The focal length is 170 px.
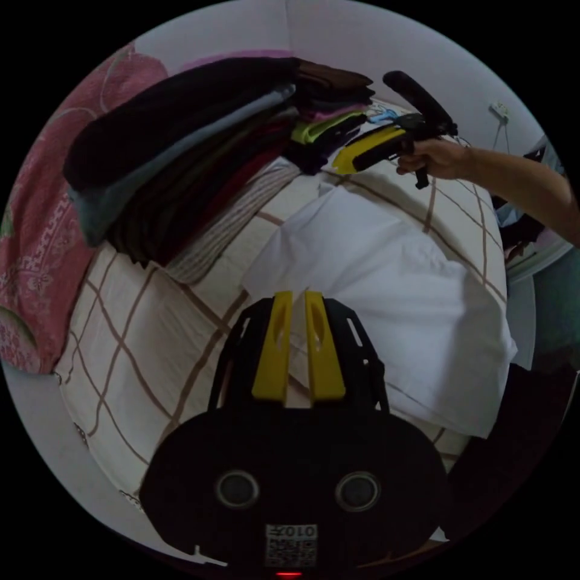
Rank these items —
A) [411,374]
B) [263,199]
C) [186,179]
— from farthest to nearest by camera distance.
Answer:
[263,199] > [411,374] > [186,179]

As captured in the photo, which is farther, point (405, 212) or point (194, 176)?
point (405, 212)

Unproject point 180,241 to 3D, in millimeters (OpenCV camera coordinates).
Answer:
(-170, -82, 217)

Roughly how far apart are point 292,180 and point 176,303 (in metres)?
0.398

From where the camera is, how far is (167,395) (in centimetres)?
24.3

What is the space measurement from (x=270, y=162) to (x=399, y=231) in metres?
0.304

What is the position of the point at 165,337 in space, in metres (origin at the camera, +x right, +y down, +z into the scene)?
(-0.258, 0.082, 0.279)

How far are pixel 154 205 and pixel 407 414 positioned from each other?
0.479 meters

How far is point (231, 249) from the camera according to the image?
0.326 m

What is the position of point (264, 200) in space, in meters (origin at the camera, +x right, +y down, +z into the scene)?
(-0.061, -0.209, 0.332)

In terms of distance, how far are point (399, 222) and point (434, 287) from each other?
0.153 metres

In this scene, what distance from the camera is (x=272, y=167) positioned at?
304 mm

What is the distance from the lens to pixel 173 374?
256 mm

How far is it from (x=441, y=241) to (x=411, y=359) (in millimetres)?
300

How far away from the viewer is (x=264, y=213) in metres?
0.344

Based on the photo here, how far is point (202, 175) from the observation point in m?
0.172

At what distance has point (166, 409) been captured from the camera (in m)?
0.234

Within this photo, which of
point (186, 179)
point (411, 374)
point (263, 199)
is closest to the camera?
point (186, 179)

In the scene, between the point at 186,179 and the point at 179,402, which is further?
the point at 179,402

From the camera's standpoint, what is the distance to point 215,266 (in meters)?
0.319

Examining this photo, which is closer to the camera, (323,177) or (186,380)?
(186,380)

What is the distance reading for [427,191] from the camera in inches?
14.22

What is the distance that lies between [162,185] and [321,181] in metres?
0.365
